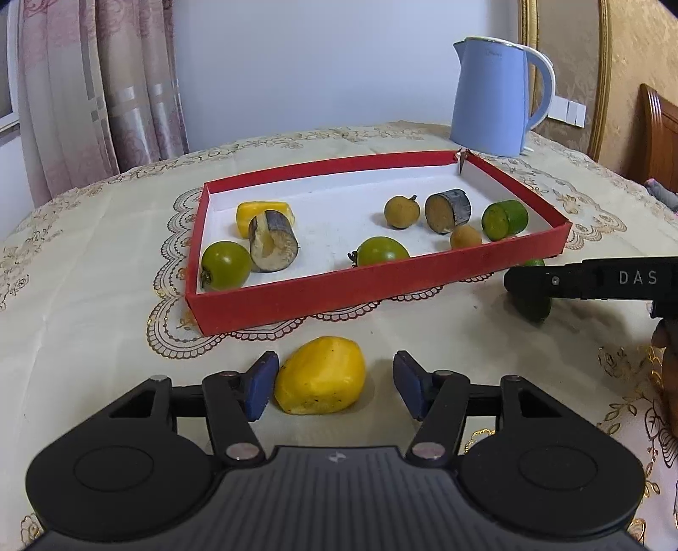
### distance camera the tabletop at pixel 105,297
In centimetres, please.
About 21.2 centimetres.

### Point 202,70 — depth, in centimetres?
That's 94.4 centimetres.

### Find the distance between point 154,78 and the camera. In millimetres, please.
753 millimetres from the camera.

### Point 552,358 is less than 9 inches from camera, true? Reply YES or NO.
YES

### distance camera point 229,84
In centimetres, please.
98.8 centimetres or so.

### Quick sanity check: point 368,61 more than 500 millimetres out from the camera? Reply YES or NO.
YES

